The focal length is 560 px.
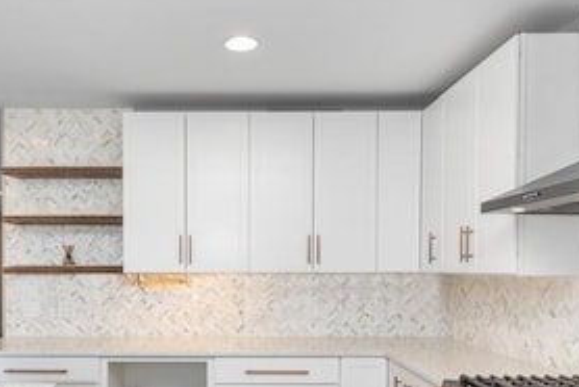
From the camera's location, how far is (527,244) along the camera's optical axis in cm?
255

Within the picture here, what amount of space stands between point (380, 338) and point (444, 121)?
1.53 m

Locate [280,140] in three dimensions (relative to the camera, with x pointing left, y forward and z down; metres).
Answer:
(0.08, 3.67, -0.31)

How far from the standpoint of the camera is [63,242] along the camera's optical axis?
3847mm

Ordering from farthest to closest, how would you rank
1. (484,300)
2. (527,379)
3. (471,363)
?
(484,300) → (471,363) → (527,379)

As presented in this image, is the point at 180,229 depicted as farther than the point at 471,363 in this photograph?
Yes

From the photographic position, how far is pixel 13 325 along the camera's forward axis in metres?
3.70

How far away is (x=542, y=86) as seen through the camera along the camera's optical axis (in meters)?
2.59

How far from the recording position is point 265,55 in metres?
3.05

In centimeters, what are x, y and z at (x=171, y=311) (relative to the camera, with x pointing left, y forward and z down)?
(85, 383, 85)

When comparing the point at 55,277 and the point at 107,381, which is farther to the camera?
the point at 55,277

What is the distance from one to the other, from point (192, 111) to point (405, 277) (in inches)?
73.5

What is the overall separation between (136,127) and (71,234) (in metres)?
0.95

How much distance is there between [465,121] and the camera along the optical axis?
3078 millimetres

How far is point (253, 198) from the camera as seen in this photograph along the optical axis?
11.8 feet

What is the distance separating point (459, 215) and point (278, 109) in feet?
4.99

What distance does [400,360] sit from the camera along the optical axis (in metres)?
3.06

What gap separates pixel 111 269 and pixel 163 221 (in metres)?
0.59

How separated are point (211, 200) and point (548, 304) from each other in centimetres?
197

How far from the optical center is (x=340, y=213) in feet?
12.0

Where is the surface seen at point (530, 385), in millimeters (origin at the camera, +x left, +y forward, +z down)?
(-915, 2193, 758)

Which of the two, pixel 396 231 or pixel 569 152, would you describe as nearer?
pixel 569 152

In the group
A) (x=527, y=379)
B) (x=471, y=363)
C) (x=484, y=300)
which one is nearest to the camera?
(x=527, y=379)
